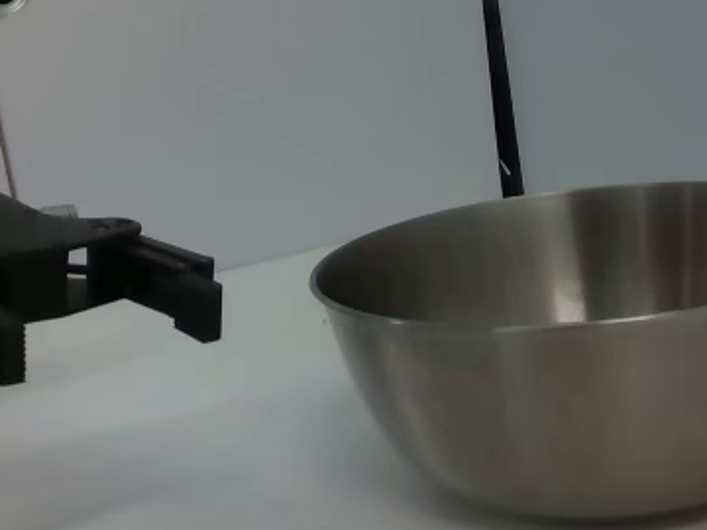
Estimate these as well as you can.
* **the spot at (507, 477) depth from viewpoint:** 43.2 centimeters
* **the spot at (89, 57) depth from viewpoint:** 93.1 centimeters
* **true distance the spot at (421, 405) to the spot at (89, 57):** 58.5 centimeters
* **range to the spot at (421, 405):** 43.7 centimeters
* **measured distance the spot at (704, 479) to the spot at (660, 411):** 3.7 centimeters
